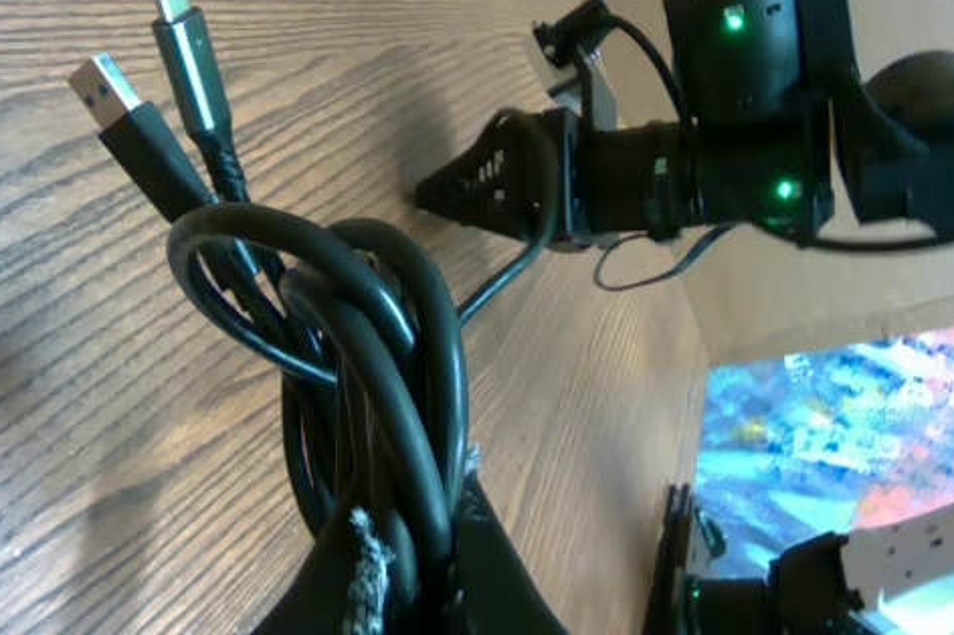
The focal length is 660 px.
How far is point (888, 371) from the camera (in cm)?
95.8
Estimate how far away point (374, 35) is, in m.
0.412
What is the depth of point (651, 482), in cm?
63.8
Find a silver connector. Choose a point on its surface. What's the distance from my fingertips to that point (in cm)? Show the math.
Where the fingertips would meet: pixel (423, 504), depth ≈ 9.5 cm
Silver connector: pixel (108, 87), depth ≈ 11.8 cm
Ahead = object depth - fingertip depth = 11.8 - 9.5 = 2.3 cm
Right of the fingertips ≈ -5.7 cm
Down from the fingertips ≈ -6.7 cm
Total distance = sqrt(ahead^2 + right^2 + down^2) = sqrt(2.3^2 + (-5.7)^2 + (-6.7)^2) = 9.1 cm
